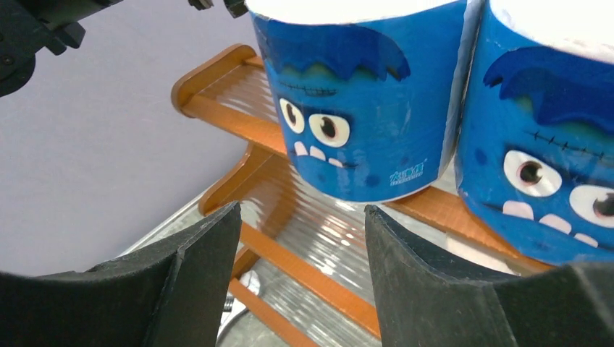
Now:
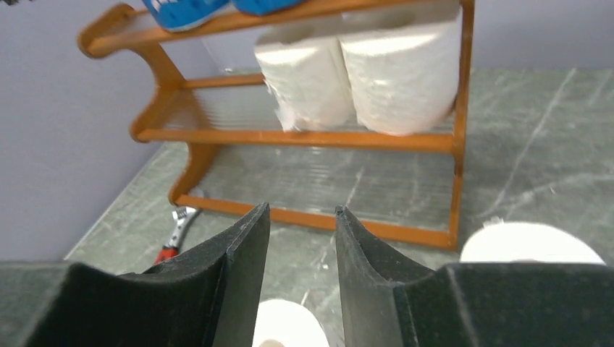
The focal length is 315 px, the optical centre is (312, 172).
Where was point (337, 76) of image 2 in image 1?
out of view
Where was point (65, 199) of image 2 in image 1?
[103, 219]
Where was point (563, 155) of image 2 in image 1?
out of view
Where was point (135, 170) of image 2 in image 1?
[188, 196]
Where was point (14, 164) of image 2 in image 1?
[60, 176]
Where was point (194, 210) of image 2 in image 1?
[242, 306]
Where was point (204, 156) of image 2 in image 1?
[273, 230]
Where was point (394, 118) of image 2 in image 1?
out of view
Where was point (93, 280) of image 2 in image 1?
on the gripper
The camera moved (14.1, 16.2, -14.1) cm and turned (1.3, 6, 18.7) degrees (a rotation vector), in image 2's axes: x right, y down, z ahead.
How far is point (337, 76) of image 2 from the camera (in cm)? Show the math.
In image 1: out of view, so can't triangulate
Estimated depth ≈ 33.2 cm
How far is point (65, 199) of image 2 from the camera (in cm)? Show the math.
In image 1: (103, 219)
Lens distortion: small
Without the rotation = (103, 219) rotated by (-1.3, -6, -18.7) degrees = (81, 306)
Shift in y = 306 - 199 = 107 px
Pixels from centre = 306 - 172 = 134 px
Depth = (focal length · move down - pixels from centre · move ahead) / shift = (315 · 16.2 - 134 · (-14.1)) / 107 = (5103 - (-1889.4)) / 107 = 6992.4 / 107 = 65.3 cm
